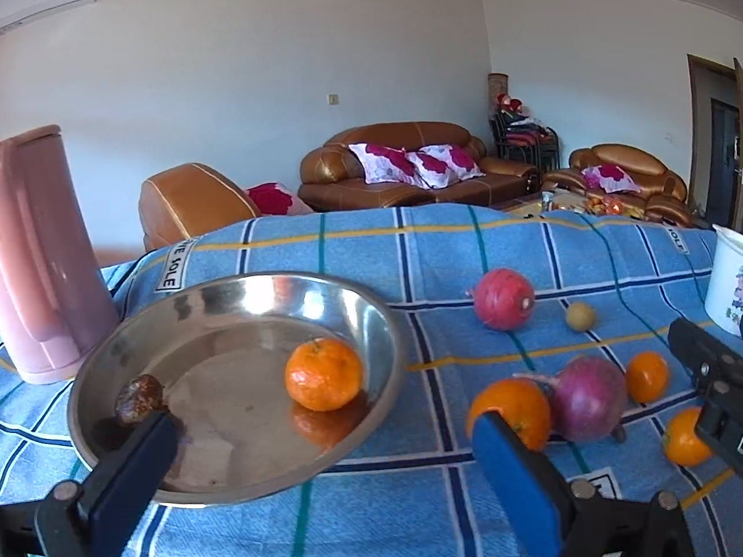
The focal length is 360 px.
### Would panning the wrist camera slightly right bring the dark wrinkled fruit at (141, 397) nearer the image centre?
No.

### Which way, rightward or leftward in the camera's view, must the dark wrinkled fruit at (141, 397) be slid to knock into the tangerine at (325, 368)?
Rightward.

